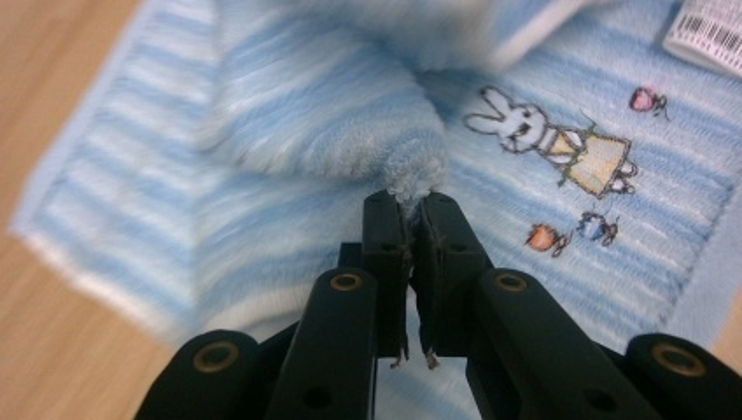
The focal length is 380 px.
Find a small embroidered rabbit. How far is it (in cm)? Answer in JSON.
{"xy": [585, 154], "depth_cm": 14.1}
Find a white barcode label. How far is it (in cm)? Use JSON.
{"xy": [704, 35], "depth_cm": 14.0}
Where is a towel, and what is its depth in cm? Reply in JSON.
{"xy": [258, 114], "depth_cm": 15.7}
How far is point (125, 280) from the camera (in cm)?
16.8
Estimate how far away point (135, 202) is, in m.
0.176
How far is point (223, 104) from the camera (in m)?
0.166
